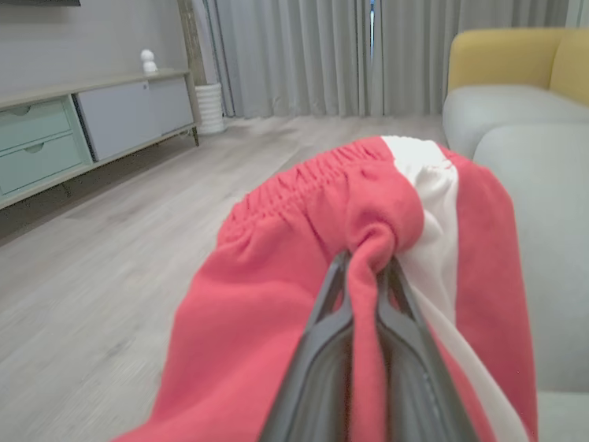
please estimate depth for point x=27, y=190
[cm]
Estimated at 169.6 cm.
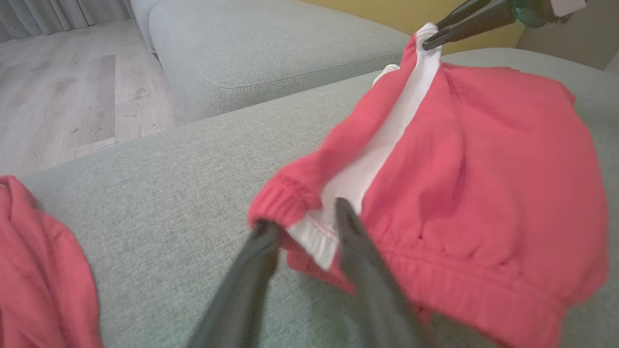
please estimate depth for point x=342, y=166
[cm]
Estimated at 15.6 cm.
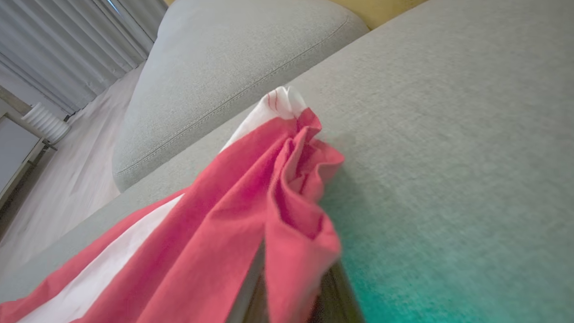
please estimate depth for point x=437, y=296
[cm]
Estimated at 8.5 cm.
